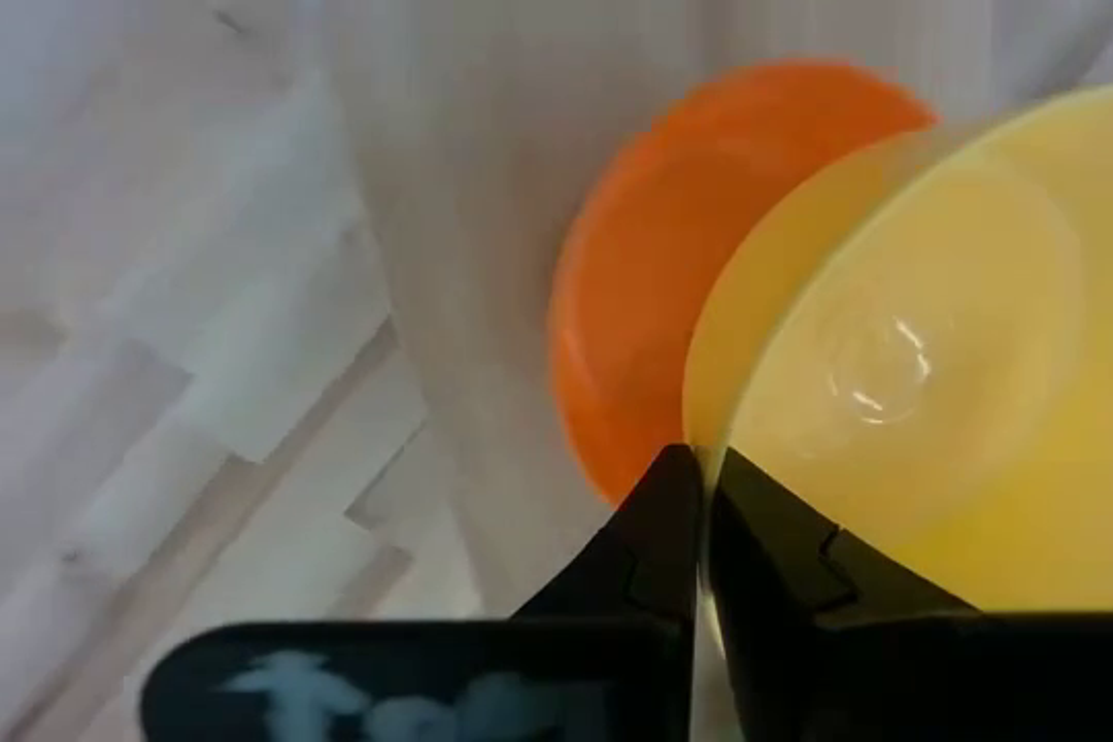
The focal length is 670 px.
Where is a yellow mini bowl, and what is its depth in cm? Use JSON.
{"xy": [1002, 351], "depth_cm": 14.5}
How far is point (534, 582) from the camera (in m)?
0.201
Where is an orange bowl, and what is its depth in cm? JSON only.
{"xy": [782, 116], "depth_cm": 14.4}
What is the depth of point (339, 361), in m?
0.303
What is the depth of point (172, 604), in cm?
30.4
